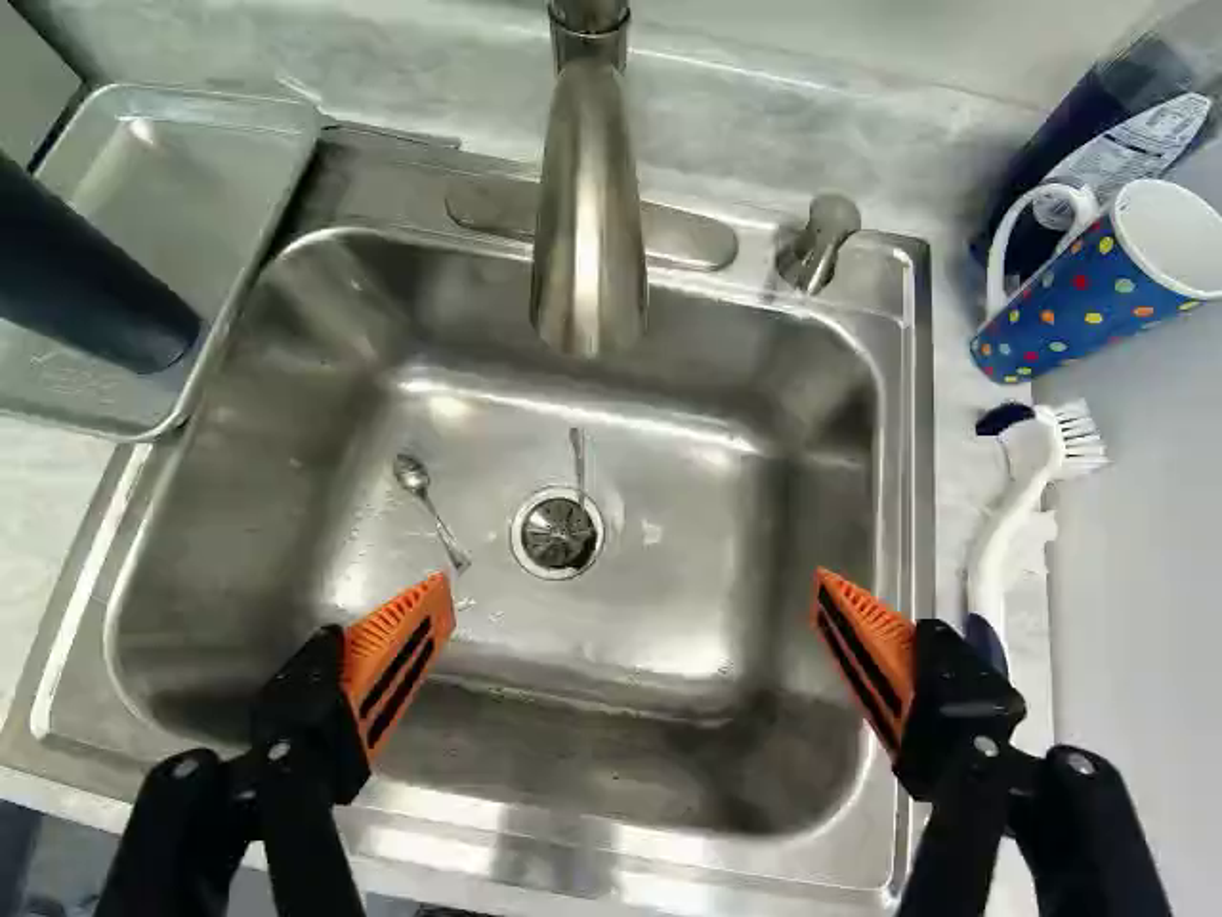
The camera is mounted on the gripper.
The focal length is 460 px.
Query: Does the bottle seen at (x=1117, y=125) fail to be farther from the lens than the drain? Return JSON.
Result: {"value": "yes"}
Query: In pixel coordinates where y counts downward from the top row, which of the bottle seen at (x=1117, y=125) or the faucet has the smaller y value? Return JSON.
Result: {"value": "the bottle"}
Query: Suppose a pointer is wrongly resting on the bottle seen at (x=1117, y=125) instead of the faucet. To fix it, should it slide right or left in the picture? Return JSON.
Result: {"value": "left"}
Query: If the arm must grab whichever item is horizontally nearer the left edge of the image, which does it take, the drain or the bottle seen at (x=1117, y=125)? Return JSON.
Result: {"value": "the drain"}
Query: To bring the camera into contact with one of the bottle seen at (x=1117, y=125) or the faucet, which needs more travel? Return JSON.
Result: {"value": "the bottle"}
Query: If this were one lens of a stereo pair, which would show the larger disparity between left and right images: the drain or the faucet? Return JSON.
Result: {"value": "the faucet"}
